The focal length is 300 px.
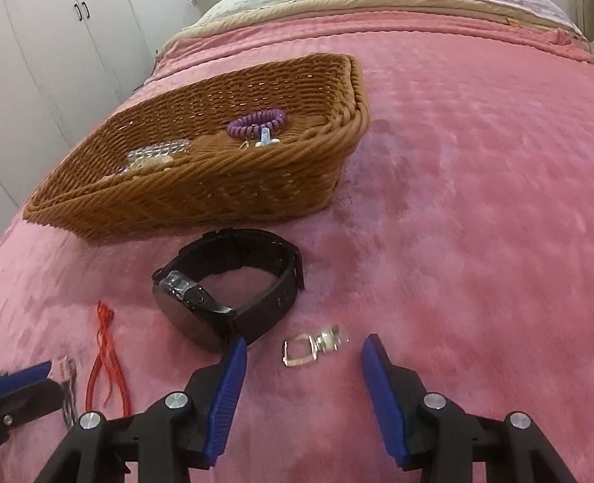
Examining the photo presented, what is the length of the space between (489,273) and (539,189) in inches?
3.73

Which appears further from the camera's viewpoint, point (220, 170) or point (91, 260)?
point (91, 260)

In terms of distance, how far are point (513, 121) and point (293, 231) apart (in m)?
0.246

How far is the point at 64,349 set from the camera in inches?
5.95

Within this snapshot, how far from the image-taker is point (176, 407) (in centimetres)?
6.8

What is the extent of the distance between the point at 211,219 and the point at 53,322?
15.5 cm

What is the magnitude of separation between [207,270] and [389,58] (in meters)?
0.449

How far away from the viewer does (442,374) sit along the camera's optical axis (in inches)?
3.97

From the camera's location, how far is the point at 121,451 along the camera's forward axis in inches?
2.17

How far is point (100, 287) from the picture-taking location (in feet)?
0.595

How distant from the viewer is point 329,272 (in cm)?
14.8

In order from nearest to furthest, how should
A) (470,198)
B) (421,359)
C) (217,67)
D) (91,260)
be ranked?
(421,359), (470,198), (91,260), (217,67)

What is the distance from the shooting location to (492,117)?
22.9 cm

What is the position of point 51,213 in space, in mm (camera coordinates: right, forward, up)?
(-177, 163, 25)

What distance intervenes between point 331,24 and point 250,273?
94.4cm

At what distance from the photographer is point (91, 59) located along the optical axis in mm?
1101

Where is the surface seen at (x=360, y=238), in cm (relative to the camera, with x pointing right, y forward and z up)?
(3.4, 15.9, 0.2)

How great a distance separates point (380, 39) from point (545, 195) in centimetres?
60.0

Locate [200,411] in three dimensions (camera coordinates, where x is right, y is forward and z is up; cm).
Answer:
(-2.7, 7.0, -4.6)

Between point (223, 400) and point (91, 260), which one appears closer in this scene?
point (223, 400)

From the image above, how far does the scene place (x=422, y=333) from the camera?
11.5 cm

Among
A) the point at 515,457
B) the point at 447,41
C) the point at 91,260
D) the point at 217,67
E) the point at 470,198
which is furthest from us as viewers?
the point at 217,67

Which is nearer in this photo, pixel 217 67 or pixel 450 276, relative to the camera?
pixel 450 276
